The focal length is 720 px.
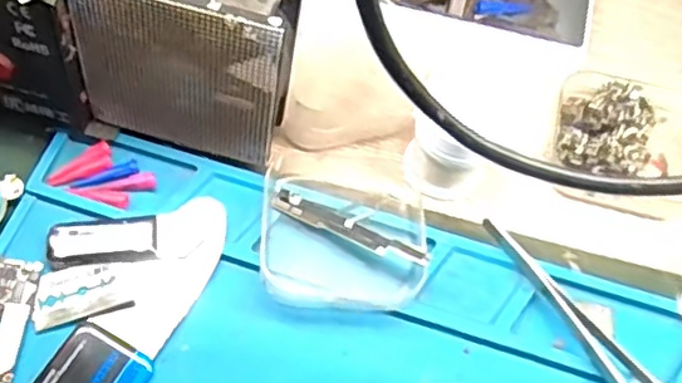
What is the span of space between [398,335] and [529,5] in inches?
7.69

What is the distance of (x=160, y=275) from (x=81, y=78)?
86 mm

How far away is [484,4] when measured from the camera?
0.378 metres

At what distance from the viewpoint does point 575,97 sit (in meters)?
0.350

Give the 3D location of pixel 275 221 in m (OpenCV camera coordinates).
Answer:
(-0.028, 0.013, 0.292)

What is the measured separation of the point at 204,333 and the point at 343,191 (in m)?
0.085

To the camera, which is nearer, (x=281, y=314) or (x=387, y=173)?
(x=281, y=314)

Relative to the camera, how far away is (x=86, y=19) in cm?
25.4

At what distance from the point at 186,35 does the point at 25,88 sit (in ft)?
0.278

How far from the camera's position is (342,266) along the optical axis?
28.9cm

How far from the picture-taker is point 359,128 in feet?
1.074

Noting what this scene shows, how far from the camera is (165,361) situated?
0.853ft

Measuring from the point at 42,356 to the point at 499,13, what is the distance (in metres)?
0.271

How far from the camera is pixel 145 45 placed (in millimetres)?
260

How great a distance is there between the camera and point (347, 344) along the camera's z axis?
27.7cm

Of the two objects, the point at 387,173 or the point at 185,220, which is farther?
the point at 387,173

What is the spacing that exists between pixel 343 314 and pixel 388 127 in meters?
0.094

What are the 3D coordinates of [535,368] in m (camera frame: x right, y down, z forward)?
(0.071, 0.067, 0.281)

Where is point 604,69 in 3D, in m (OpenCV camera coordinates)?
(0.120, -0.056, 0.361)

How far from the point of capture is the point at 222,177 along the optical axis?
0.303 meters
